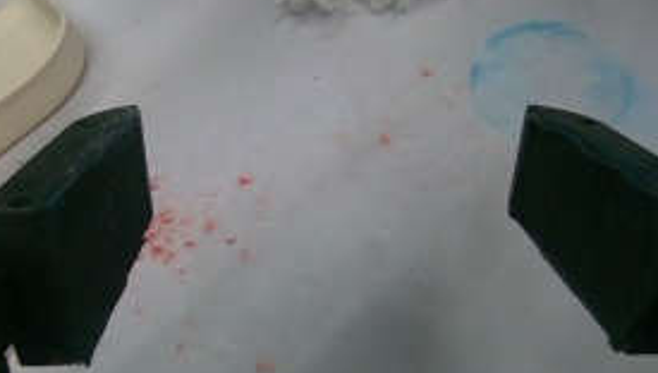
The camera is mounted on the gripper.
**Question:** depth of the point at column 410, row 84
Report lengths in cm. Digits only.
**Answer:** 17.1

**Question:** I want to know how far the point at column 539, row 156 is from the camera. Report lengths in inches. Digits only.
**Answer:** 3.9

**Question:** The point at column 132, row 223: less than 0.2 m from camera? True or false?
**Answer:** True

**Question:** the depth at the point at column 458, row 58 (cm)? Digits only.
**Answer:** 17.3

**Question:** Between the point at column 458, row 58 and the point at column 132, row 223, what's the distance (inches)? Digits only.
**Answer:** 4.7

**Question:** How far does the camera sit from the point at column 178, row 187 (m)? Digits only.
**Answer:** 0.168

